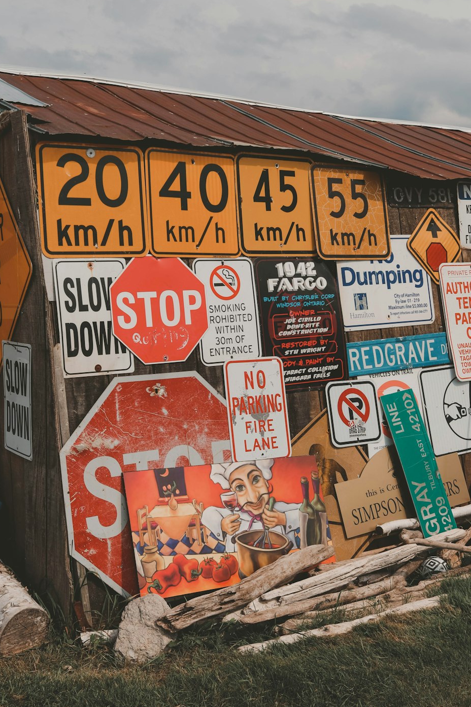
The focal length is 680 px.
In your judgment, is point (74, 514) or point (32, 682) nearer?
point (32, 682)

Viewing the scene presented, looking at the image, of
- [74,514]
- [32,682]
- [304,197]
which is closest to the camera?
[32,682]

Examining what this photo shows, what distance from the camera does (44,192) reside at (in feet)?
14.3

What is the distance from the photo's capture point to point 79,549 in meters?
4.35

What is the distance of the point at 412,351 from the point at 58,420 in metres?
3.21

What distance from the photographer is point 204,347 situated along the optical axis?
4.92 metres

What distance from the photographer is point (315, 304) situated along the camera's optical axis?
17.8 feet

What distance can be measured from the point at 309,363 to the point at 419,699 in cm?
260

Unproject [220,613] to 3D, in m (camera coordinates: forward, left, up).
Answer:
(4.20, 0.10, -1.60)

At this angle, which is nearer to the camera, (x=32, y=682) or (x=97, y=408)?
(x=32, y=682)

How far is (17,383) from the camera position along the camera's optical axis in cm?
486

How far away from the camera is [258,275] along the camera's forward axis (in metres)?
5.18

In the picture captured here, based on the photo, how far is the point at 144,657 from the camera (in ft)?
13.1

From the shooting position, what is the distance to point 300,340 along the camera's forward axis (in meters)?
5.33

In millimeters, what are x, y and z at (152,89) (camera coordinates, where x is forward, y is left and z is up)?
(7096, 861, 2741)

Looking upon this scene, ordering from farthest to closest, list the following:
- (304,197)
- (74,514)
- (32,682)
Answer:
(304,197) → (74,514) → (32,682)

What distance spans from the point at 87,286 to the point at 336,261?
211 centimetres

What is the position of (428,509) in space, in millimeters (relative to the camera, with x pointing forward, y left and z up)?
(5744, -1623, -1312)

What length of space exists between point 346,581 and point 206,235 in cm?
261

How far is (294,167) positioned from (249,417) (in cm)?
198

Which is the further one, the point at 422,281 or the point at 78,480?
the point at 422,281

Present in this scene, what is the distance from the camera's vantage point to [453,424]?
20.5 ft

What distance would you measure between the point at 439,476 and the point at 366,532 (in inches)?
37.0
